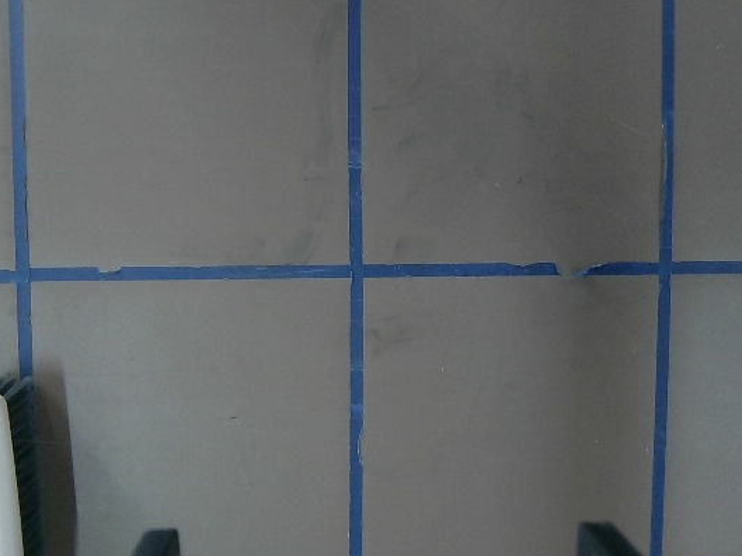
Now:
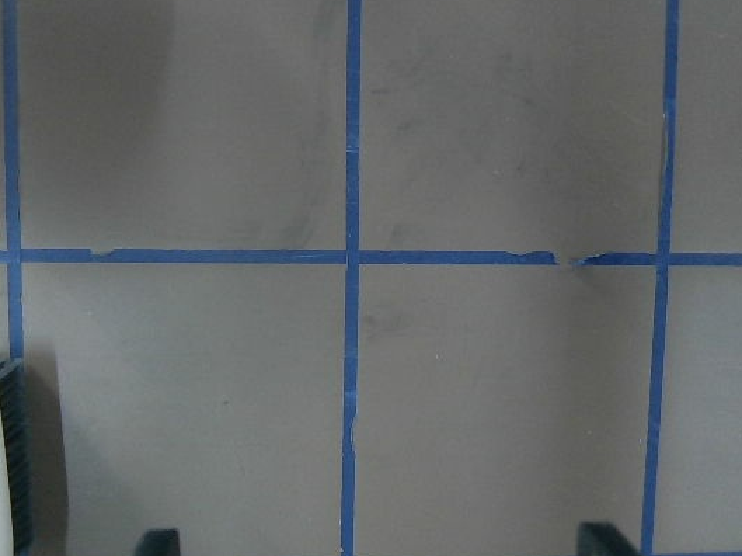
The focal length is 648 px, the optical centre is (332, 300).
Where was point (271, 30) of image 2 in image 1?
[273, 49]
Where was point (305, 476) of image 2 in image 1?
[313, 490]
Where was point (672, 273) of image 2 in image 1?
[675, 281]
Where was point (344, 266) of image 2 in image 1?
[348, 280]
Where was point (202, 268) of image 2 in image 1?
[208, 285]
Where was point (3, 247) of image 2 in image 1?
[12, 267]
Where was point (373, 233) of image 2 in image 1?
[377, 247]
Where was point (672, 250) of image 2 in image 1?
[674, 259]
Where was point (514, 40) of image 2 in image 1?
[512, 54]
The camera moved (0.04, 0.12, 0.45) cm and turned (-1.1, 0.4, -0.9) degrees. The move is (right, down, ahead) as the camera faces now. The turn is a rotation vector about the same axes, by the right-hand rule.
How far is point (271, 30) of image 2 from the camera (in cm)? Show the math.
In image 1: (273, 49)
Lens distortion: small
Corrected for the turn = (273, 49) rotated by (1.1, -0.4, 0.9) degrees = (272, 33)
Disparity in y = 33 - 30 = 3 px, too small to triangulate
Estimated depth ≈ 46.1 cm
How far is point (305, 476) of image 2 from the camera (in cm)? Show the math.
In image 1: (313, 490)
Lens distortion: small
Corrected for the turn = (313, 490) rotated by (1.1, -0.4, 0.9) degrees = (306, 476)
Disparity in x = 306 - 305 = 1 px, too small to triangulate
Estimated depth ≈ 49.0 cm
